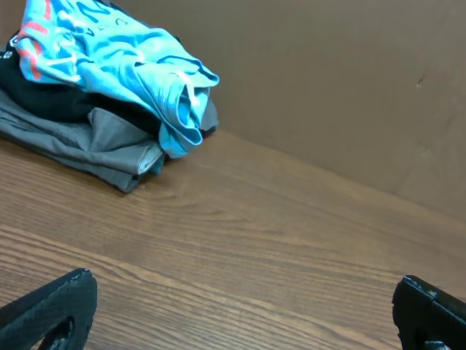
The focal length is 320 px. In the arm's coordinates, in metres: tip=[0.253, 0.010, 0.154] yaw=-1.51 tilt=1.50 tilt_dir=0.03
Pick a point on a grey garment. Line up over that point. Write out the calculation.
Grey garment: pixel (101, 146)
Where the gripper would land: below the image
Offset right in the image ≈ -0.120 m
Offset up in the image ≈ 0.245 m
Image right, in the arm's axes = (cos(yaw), sin(yaw)) = (cos(-1.51), sin(-1.51)) = (0.061, -0.998)
Image up, in the arm's axes = (-sin(yaw), cos(yaw)) = (0.998, 0.061)
Move = offset right * image right + offset up * image up = -0.120 * (0.061, -0.998) + 0.245 * (0.998, 0.061) = (0.237, 0.135) m
Goal = tip + move = (0.253, 0.010) + (0.237, 0.135) = (0.490, 0.145) m
Length of the move = sqrt(0.237^2 + 0.135^2) = 0.273 m
Lined up already (within 0.02 m)? 0.273 >= 0.02, so no
